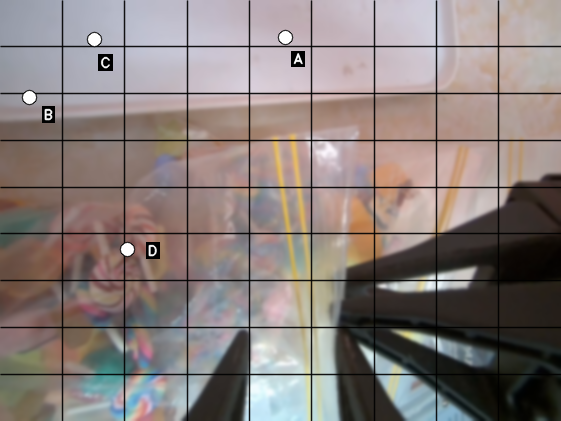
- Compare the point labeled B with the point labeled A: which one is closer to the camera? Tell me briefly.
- The point labeled B is in front.
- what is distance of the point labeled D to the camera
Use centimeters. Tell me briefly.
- Its depth is about 11.9 cm.
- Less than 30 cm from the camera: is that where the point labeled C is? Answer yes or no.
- yes
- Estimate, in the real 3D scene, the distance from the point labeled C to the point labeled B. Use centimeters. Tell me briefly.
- Approximately 4.6 cm.
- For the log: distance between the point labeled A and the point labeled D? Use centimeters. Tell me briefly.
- I'd say 17.2 cm.
